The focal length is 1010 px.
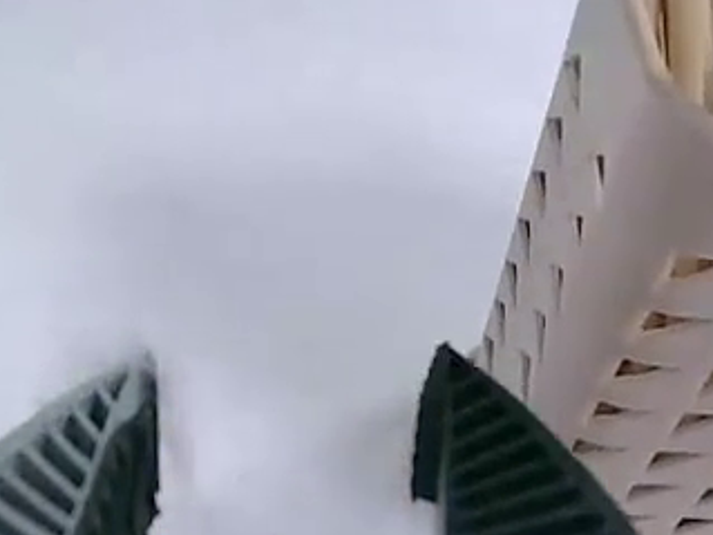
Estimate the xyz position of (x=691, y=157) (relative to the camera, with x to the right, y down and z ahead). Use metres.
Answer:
(0.049, -0.017, 0.159)

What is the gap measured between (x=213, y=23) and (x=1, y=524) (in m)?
0.335

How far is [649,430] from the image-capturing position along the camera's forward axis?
21.9cm

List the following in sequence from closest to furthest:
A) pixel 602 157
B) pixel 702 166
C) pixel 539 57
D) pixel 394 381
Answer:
pixel 702 166 < pixel 602 157 < pixel 394 381 < pixel 539 57

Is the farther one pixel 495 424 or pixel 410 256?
pixel 410 256

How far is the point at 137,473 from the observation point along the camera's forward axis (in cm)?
11.8

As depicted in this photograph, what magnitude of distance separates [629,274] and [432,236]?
0.162 meters

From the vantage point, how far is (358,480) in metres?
0.286

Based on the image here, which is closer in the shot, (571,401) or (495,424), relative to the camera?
(495,424)

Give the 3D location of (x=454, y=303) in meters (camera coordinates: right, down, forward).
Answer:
(0.030, 0.011, 0.327)

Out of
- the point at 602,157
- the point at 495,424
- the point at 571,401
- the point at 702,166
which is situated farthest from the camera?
the point at 571,401

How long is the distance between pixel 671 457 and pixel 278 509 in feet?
0.335

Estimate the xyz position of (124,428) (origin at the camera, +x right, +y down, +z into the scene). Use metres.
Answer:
(-0.026, 0.018, 0.114)

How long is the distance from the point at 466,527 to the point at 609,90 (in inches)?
3.98

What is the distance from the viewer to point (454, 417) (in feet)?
0.404

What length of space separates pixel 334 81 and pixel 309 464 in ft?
0.533

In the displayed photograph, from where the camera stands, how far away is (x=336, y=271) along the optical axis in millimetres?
330

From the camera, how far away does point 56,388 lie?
293 mm

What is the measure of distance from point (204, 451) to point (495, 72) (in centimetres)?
19.6

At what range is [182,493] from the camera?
278 millimetres

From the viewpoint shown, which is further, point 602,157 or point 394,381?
point 394,381

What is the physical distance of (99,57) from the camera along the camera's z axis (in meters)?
0.388

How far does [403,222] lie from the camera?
1.138 feet
